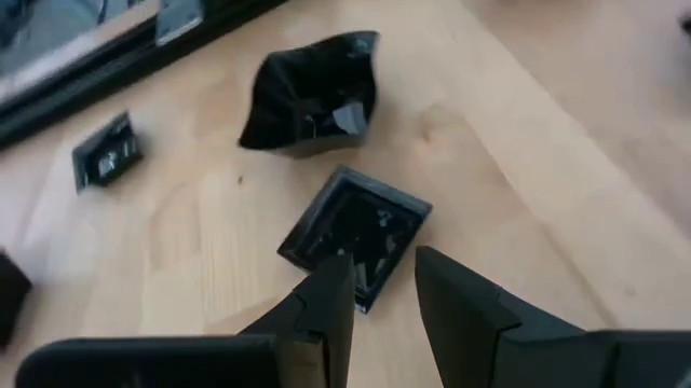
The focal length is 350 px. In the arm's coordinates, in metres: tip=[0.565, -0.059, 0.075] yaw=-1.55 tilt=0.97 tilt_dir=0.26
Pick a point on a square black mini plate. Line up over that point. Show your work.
Square black mini plate: at (361, 221)
Going straight down, the gripper lands at: (418, 314)
Error right in the image ≈ -0.023 m
Error up in the image ≈ 0.047 m
Image right, in the arm's axes = (cos(yaw), sin(yaw)) = (cos(-1.55), sin(-1.55)) = (0.021, -1.000)
Image up, in the arm's axes = (-sin(yaw), cos(yaw)) = (1.000, 0.021)
Move = error right × image right + error up × image up = -0.023 × (0.021, -1.000) + 0.047 × (1.000, 0.021) = (0.047, 0.024) m
Goal = tip + move = (0.565, -0.059) + (0.047, 0.024) = (0.612, -0.035) m
Distance to move = √(0.047² + 0.024²) = 0.053 m
Lined up before moving (within 0.02 m)? 0.053 ≥ 0.02, so no
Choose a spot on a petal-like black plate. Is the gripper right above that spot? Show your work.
Petal-like black plate: at (315, 85)
Going straight down, the gripper lands at: (418, 314)
Error right in the image ≈ -0.046 m
Error up in the image ≈ 0.144 m
Image right, in the arm's axes = (cos(yaw), sin(yaw)) = (cos(-1.55), sin(-1.55)) = (0.021, -1.000)
Image up, in the arm's axes = (-sin(yaw), cos(yaw)) = (1.000, 0.021)
Move = error right × image right + error up × image up = -0.046 × (0.021, -1.000) + 0.144 × (1.000, 0.021) = (0.143, 0.049) m
Goal = tip + move = (0.565, -0.059) + (0.143, 0.049) = (0.708, -0.010) m
Distance to move = √(0.143² + 0.049²) = 0.151 m
Lined up (within 0.02 m)? 0.151 ≥ 0.02, so no
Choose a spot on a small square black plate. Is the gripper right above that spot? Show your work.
Small square black plate: at (104, 156)
Going straight down, the gripper lands at: (418, 314)
Error right in the image ≈ -0.252 m
Error up in the image ≈ 0.150 m
Image right, in the arm's axes = (cos(yaw), sin(yaw)) = (cos(-1.55), sin(-1.55)) = (0.021, -1.000)
Image up, in the arm's axes = (-sin(yaw), cos(yaw)) = (1.000, 0.021)
Move = error right × image right + error up × image up = -0.252 × (0.021, -1.000) + 0.150 × (1.000, 0.021) = (0.145, 0.255) m
Goal = tip + move = (0.565, -0.059) + (0.145, 0.255) = (0.710, 0.196) m
Distance to move = √(0.145² + 0.255²) = 0.293 m
Lined up (within 0.02 m)? 0.293 ≥ 0.02, so no
